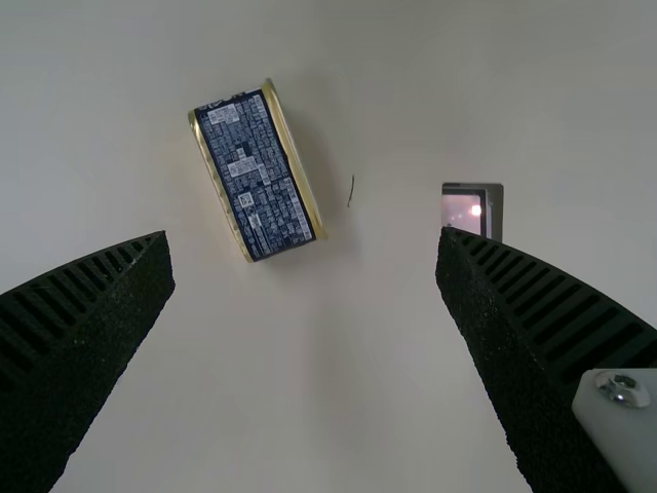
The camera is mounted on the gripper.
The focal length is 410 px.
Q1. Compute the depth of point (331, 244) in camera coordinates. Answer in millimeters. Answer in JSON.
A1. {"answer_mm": 290}

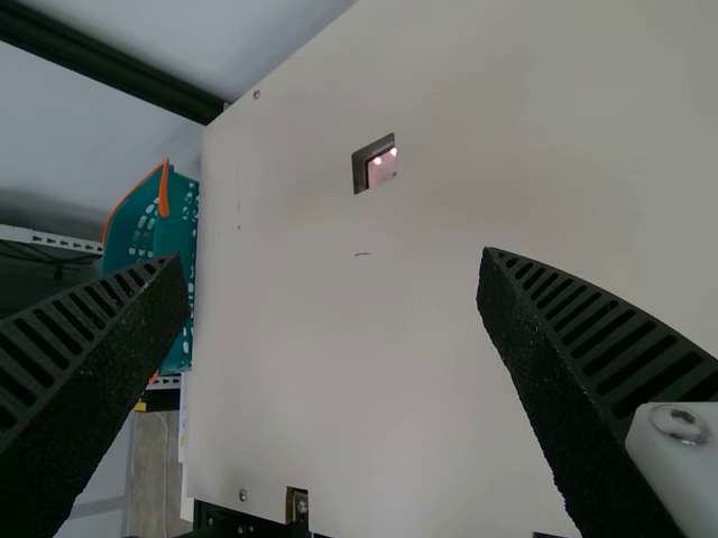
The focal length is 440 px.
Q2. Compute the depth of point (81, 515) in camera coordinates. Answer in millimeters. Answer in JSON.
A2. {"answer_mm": 2293}

